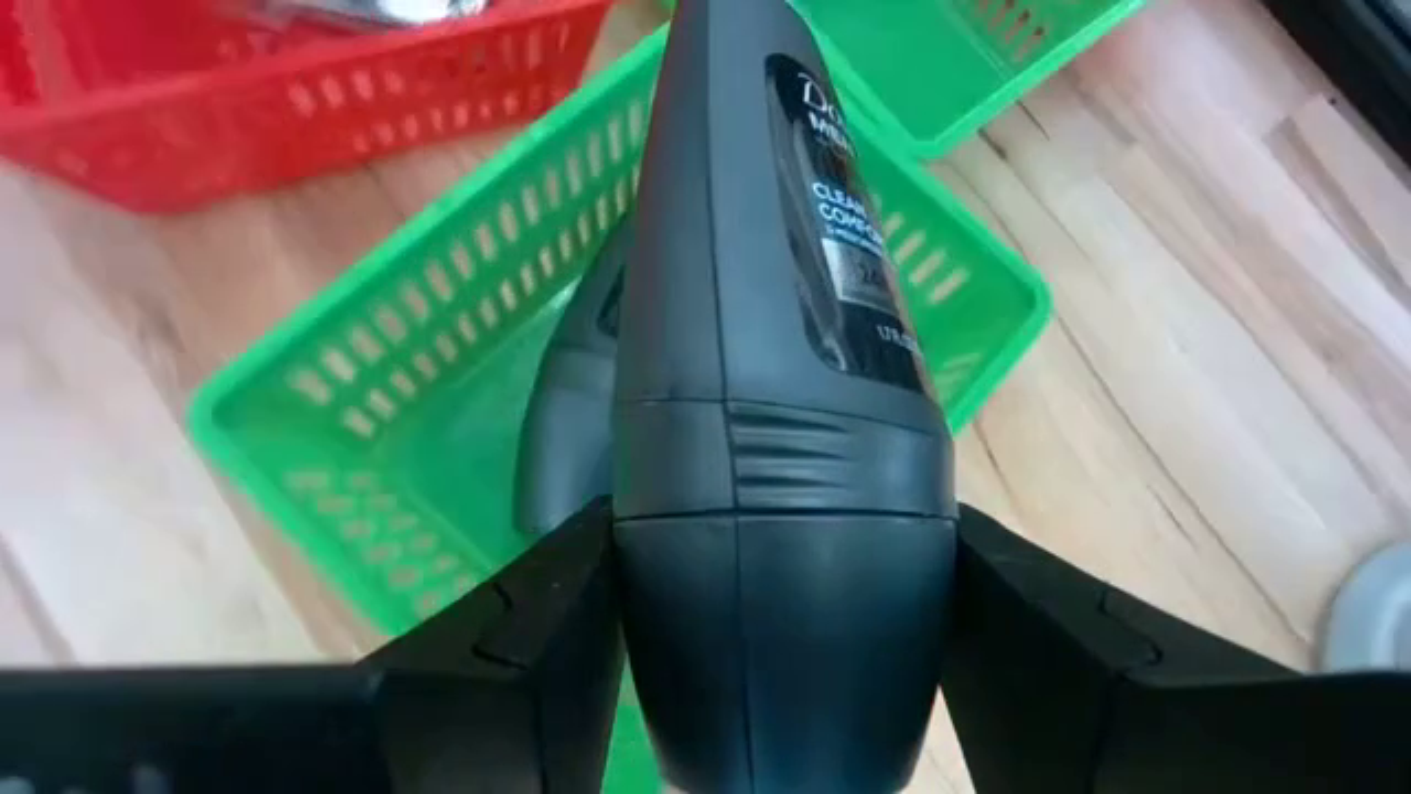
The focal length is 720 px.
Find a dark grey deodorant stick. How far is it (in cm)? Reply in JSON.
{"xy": [777, 331], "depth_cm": 8.1}
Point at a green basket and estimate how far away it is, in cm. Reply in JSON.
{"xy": [334, 420], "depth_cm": 16.2}
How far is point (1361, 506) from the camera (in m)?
0.233
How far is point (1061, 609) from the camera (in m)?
0.069
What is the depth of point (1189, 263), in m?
0.247
